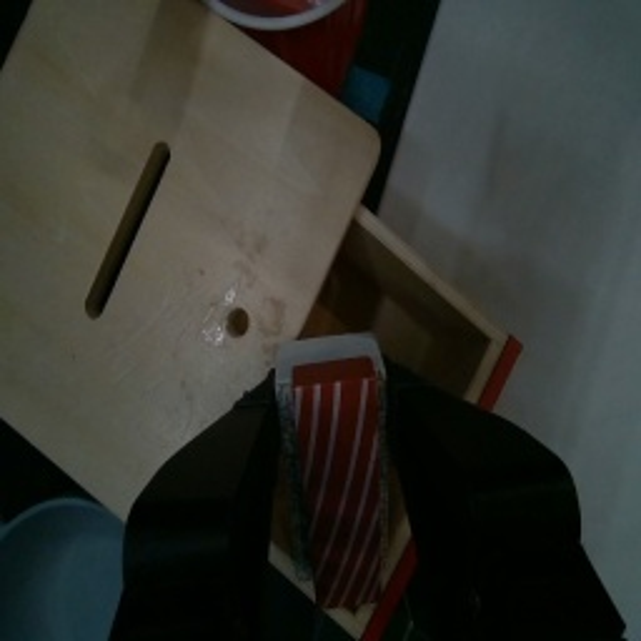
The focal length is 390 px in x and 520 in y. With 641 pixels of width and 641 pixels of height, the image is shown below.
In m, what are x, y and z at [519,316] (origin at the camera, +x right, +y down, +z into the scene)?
(0.127, -0.003, 0.251)

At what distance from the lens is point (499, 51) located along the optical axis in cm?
25.0

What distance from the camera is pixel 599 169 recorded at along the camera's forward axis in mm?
247

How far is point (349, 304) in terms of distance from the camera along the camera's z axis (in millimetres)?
261

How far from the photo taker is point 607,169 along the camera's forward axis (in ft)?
0.808

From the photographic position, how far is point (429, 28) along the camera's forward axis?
0.257 meters

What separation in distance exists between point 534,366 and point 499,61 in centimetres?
14.9

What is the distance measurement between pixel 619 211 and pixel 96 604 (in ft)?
1.343

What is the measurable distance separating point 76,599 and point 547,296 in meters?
0.362

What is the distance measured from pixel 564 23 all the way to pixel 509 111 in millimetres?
54

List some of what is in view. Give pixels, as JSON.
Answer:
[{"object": "bowl", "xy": [38, 564]}, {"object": "wooden board", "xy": [176, 226]}, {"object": "open tan box", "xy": [414, 314]}, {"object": "salmon sushi", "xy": [334, 476]}]

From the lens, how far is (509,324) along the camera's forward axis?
252mm

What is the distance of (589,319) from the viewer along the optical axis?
0.248m

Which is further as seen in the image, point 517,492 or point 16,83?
point 16,83

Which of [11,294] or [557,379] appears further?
[557,379]

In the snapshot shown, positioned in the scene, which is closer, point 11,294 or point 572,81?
point 11,294

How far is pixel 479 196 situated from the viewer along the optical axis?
0.821 feet

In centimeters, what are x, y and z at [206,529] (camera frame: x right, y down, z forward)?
(-2.1, 2.8, 7.0)
